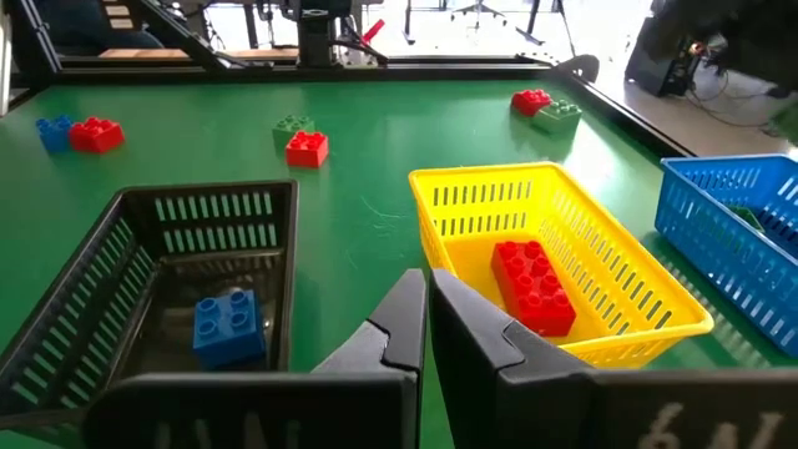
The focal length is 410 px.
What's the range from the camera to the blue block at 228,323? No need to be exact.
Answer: 213 mm
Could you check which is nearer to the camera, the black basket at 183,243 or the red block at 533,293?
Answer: The red block
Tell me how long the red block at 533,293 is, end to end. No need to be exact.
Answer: 65 mm
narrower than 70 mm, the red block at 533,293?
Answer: Yes
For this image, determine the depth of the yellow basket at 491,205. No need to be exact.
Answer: 295 mm
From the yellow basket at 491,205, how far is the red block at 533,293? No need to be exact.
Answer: 81 mm
